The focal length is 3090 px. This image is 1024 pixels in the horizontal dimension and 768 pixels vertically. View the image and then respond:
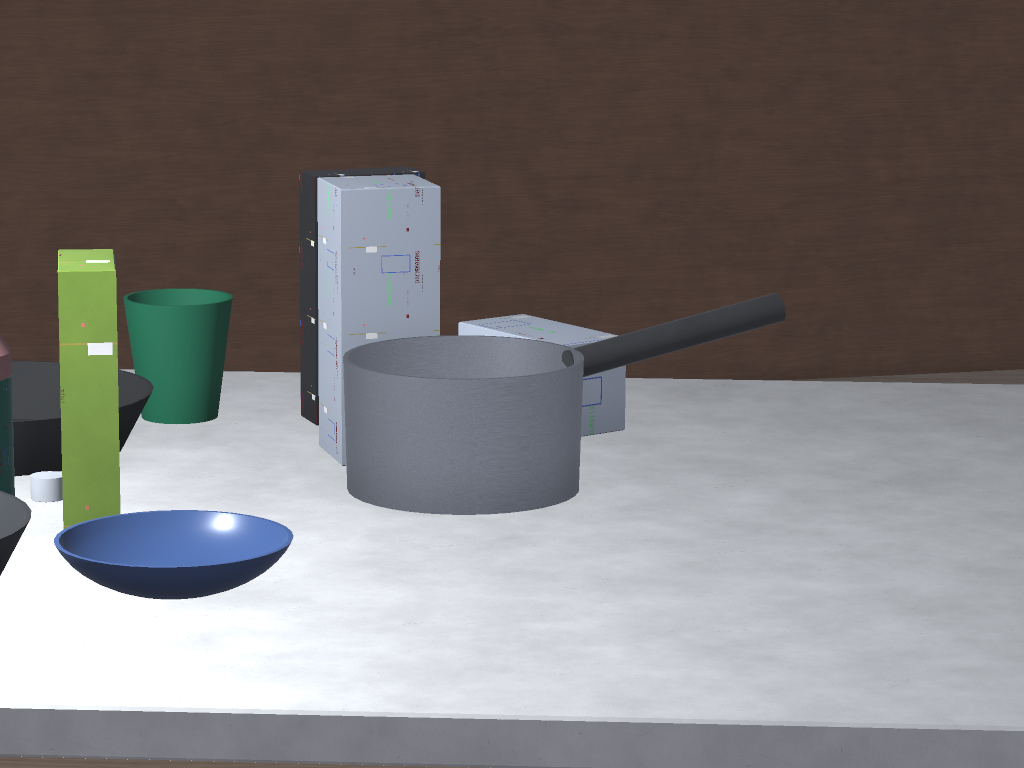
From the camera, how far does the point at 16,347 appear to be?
18.509 ft

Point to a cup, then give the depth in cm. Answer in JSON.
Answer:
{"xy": [179, 350], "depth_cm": 238.7}

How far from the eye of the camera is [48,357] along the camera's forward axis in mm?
5660

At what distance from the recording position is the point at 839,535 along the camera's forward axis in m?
2.065

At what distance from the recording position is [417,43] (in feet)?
18.791

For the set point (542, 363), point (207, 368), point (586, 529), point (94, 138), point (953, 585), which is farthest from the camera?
point (94, 138)

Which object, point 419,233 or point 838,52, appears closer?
point 419,233

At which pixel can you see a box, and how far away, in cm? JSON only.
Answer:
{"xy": [88, 384], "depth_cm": 200.6}

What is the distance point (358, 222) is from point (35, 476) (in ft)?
0.976

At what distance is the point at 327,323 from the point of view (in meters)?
2.284

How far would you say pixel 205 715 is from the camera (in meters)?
1.671

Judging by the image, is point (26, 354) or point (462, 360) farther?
point (26, 354)

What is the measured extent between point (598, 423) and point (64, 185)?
3372 millimetres

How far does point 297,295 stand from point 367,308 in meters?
3.526

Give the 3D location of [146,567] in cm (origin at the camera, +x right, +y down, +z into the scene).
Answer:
(-21.9, 11.0, 184.8)

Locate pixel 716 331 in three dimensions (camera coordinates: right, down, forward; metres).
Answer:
(0.148, -0.038, 2.242)

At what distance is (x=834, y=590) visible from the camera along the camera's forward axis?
6.313 ft

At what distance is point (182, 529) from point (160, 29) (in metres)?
3.715

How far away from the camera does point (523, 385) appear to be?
2.107 meters
